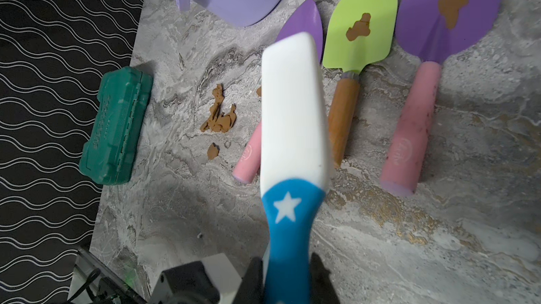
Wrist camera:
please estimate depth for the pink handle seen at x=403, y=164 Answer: 16.4 cm.
